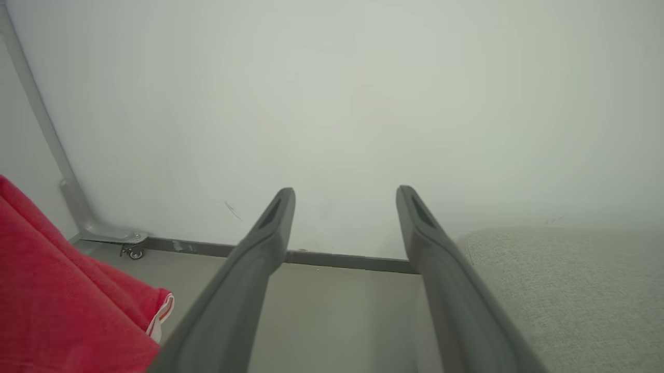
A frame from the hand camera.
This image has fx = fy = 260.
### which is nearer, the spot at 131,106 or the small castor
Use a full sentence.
For the spot at 131,106 versus the small castor, closer to the camera is the spot at 131,106.

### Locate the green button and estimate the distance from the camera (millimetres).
I don't see any green button in this image.

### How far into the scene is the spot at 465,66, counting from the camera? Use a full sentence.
The camera is separated from the spot at 465,66 by 481 millimeters.

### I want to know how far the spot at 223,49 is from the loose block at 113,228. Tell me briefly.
I don't see a loose block.

